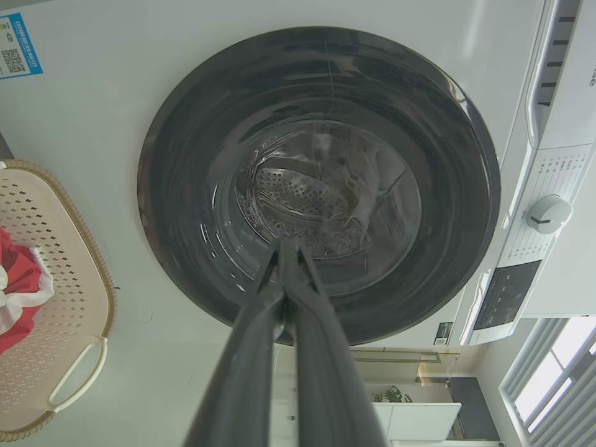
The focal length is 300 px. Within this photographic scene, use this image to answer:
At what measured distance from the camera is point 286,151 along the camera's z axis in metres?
0.437

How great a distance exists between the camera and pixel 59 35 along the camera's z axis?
35.2 cm

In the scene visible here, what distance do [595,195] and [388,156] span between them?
337 mm

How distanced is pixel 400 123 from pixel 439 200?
0.115 m

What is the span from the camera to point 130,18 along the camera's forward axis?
0.343 m

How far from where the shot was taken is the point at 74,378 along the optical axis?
0.395 metres

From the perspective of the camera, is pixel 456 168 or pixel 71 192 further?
pixel 71 192

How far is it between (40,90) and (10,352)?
1.234ft

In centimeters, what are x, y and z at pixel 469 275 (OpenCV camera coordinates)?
(24.3, 7.4, 43.0)

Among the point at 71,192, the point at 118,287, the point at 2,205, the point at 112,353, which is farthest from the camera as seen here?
the point at 112,353

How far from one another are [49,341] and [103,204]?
22.8 centimetres

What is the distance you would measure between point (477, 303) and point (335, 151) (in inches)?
15.11

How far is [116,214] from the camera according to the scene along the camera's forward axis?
46.4cm

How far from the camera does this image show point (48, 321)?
1.447 feet

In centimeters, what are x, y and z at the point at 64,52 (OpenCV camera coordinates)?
(-29.5, -21.7, 36.1)

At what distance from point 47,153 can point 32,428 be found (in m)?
0.373

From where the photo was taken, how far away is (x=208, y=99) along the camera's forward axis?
0.356m

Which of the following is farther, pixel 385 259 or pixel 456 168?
pixel 385 259

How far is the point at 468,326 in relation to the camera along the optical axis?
58.1cm

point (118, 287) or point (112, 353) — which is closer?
point (118, 287)

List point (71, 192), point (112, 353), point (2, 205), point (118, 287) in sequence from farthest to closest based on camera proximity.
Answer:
point (112, 353)
point (118, 287)
point (71, 192)
point (2, 205)

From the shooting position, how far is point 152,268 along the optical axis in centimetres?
51.3

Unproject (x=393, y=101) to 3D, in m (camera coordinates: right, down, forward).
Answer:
(0.109, -0.138, 0.350)
